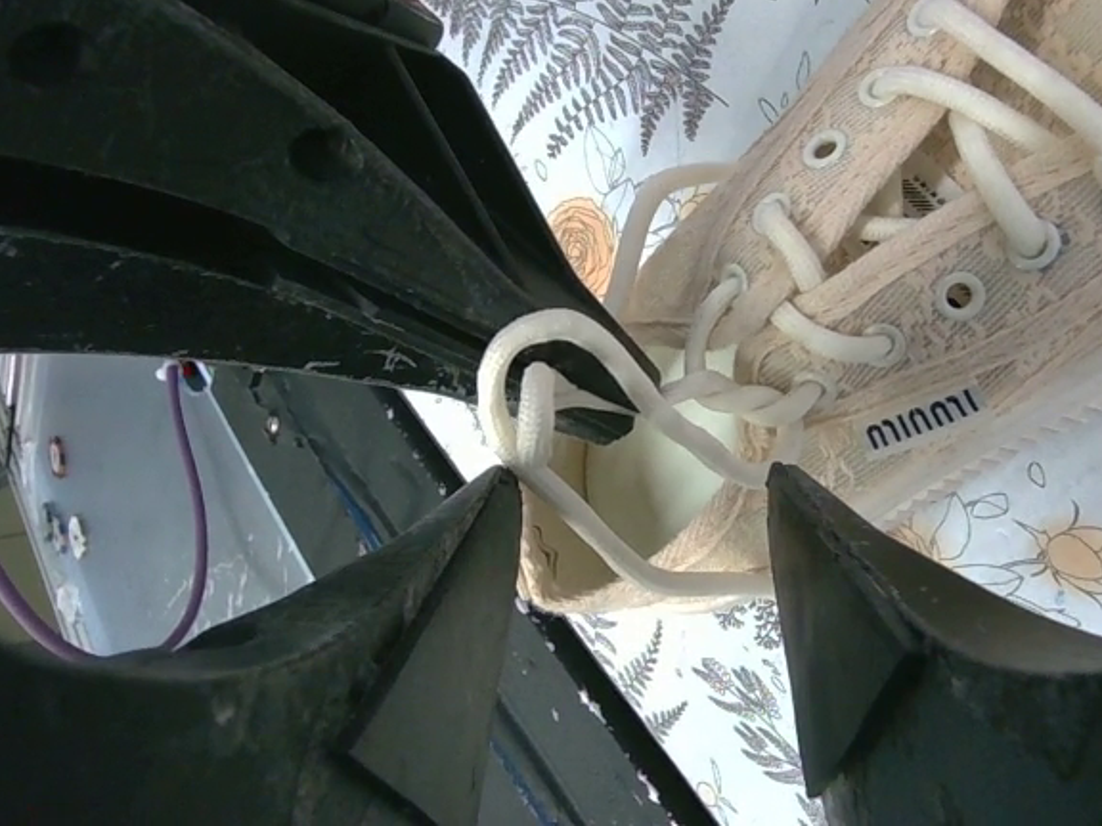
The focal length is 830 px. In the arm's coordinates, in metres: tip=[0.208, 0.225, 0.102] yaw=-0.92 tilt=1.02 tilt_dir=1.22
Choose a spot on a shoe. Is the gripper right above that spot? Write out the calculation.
Shoe: pixel (923, 282)
Where the gripper would land: (710, 462)
Offset right in the picture ≈ 0.037 m
Offset up in the picture ≈ 0.035 m
Picture right, in the arm's axes = (cos(yaw), sin(yaw)) = (cos(-0.92), sin(-0.92)) = (0.606, -0.796)
Picture up, in the arm's axes = (-sin(yaw), cos(yaw)) = (0.796, 0.606)
Move = offset right × picture right + offset up × picture up = 0.037 × (0.606, -0.796) + 0.035 × (0.796, 0.606) = (0.050, -0.008) m
New position = tip + move = (0.208, 0.225) + (0.050, -0.008) = (0.258, 0.217) m
Distance to move = √(0.050² + (-0.008)²) = 0.051 m
Lined up (within 0.02 m)? 0.051 ≥ 0.02, so no
